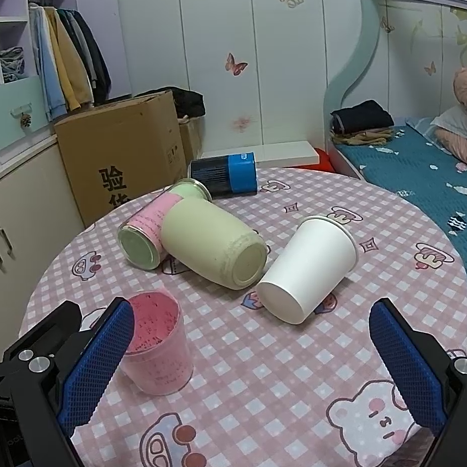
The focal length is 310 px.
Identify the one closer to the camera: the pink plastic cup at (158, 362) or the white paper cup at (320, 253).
The pink plastic cup.
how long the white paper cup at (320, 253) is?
10.4 cm.
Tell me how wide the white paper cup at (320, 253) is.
5.8 cm.
